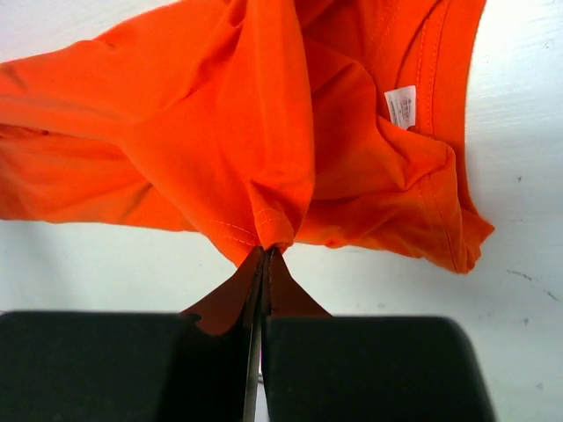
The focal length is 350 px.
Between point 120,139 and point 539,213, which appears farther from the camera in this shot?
point 120,139

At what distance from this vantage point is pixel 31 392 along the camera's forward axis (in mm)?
29

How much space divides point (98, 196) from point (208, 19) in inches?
9.20

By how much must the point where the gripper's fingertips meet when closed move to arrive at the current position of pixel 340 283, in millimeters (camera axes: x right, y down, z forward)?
(57, 41, 147)

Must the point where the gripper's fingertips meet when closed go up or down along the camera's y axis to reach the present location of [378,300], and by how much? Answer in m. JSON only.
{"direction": "down", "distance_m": 0.053}

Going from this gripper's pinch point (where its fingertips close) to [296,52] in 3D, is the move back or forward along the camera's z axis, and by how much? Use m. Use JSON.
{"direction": "forward", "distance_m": 0.044}

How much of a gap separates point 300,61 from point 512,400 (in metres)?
0.293

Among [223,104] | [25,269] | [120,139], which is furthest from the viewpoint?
[25,269]

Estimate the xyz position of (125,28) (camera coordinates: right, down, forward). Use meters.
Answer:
(-0.134, -0.161, 0.291)

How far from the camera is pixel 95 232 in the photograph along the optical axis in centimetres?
43.2

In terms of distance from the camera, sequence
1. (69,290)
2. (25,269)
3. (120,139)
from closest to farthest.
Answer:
(120,139), (69,290), (25,269)

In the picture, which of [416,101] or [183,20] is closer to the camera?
[416,101]

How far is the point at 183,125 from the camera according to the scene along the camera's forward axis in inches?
10.30

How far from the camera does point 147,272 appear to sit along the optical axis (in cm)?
41.3

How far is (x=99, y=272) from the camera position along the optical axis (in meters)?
0.461

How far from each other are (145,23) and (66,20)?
11.5 cm

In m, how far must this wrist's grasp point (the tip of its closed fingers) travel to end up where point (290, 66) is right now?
0.112

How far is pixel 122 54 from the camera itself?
0.296m

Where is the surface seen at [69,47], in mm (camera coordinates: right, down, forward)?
(-205, -163, 327)

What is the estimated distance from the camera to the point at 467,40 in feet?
0.652

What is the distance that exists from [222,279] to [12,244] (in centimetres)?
41.8

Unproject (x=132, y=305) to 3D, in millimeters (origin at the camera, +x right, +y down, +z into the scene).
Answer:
(-197, 118, 453)

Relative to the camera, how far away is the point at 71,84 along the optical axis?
33.1 cm

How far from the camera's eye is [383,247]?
25.7cm

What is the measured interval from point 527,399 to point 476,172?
0.592 ft

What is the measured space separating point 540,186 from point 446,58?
0.097 m

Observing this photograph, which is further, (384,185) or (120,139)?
(120,139)
